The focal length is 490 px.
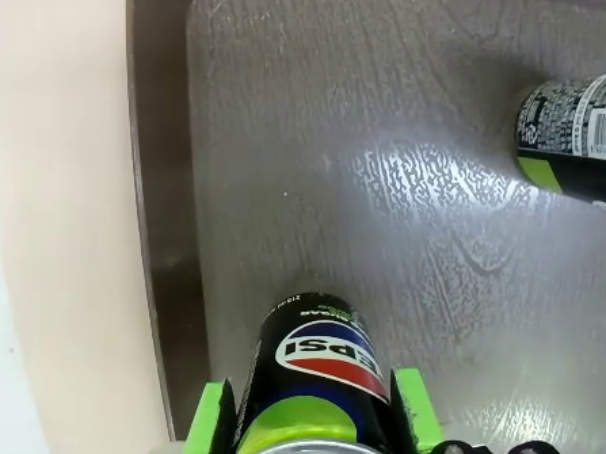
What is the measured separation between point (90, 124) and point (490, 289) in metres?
0.203

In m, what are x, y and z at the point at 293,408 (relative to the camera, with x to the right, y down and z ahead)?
(-0.002, 0.043, 0.112)

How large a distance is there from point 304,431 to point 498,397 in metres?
0.175

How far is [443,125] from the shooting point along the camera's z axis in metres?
0.207

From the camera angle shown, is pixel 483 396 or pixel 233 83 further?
pixel 483 396

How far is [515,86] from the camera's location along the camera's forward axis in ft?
0.667

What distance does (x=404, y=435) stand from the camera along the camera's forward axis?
0.113 m

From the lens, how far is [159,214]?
0.199 m

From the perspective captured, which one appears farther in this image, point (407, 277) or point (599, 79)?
point (407, 277)

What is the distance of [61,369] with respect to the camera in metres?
0.237

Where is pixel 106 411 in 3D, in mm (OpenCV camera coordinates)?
(-108, 100, 242)

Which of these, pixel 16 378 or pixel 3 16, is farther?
pixel 16 378

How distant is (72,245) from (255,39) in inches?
5.10

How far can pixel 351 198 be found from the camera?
8.43 inches

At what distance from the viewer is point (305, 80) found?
20.4 cm

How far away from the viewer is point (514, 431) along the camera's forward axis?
0.240m

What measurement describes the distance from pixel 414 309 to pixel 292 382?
4.47 inches
